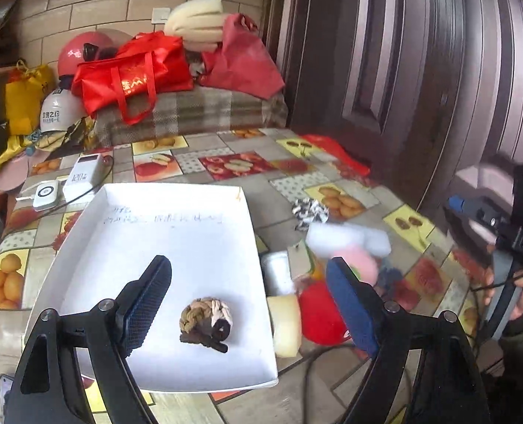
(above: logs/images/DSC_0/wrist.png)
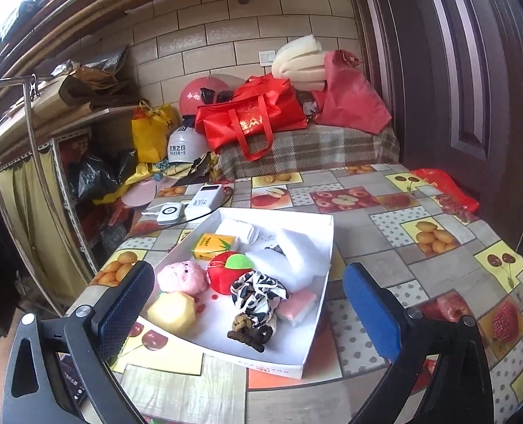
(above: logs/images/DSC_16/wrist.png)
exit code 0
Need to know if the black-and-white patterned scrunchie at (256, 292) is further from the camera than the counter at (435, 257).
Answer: no
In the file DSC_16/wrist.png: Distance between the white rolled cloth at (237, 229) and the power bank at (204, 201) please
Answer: 159 millimetres
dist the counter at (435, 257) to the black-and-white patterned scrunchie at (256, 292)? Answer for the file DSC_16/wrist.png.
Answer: 330 millimetres
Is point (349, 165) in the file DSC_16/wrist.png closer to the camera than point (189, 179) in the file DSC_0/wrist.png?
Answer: no
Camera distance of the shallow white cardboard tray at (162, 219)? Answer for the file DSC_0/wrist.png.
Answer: 354 millimetres
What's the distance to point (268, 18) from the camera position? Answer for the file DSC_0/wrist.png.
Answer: 758 millimetres
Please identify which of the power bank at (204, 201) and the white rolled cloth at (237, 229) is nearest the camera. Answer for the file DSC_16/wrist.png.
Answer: the white rolled cloth
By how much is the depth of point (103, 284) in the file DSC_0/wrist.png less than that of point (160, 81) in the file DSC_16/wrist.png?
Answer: 736 millimetres
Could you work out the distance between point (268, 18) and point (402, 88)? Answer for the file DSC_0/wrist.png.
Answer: 662 millimetres
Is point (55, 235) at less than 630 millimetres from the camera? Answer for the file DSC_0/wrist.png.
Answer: yes
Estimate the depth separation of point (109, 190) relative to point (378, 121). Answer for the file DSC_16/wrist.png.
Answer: 164 millimetres
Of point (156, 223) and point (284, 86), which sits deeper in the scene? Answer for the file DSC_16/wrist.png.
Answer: point (284, 86)
